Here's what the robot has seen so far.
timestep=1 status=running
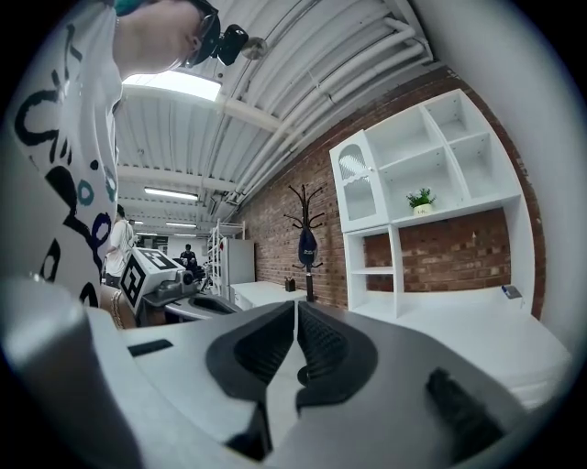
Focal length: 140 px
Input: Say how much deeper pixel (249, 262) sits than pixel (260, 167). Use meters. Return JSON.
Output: {"answer_m": 0.37}
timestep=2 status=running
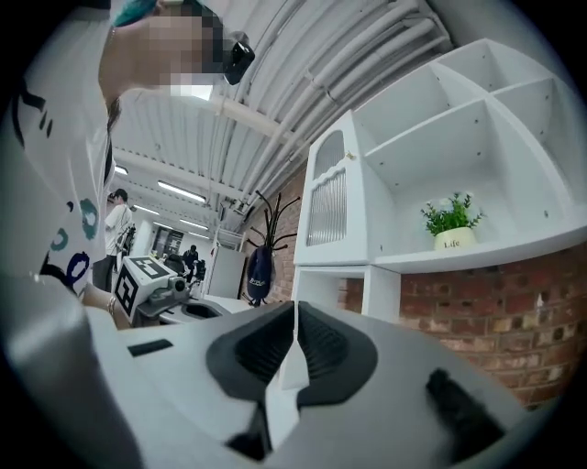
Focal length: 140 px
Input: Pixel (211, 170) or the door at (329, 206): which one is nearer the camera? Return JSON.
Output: {"answer": "door at (329, 206)"}
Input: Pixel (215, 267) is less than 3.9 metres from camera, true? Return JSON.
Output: {"answer": true}
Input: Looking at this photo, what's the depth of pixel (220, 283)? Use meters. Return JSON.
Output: {"answer_m": 2.05}
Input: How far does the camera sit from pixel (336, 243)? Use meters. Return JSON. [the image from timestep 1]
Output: {"answer_m": 1.27}
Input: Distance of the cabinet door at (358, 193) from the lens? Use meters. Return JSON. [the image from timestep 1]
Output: {"answer_m": 0.79}
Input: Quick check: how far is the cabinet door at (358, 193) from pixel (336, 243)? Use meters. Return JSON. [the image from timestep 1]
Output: {"answer_m": 0.58}
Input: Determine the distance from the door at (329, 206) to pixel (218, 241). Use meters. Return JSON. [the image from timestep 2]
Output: {"answer_m": 3.19}
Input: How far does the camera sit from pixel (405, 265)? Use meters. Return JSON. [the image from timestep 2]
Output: {"answer_m": 0.25}
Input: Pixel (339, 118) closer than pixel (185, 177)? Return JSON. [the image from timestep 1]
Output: {"answer": true}
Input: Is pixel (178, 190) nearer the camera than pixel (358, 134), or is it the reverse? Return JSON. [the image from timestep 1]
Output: {"answer": "pixel (358, 134)"}
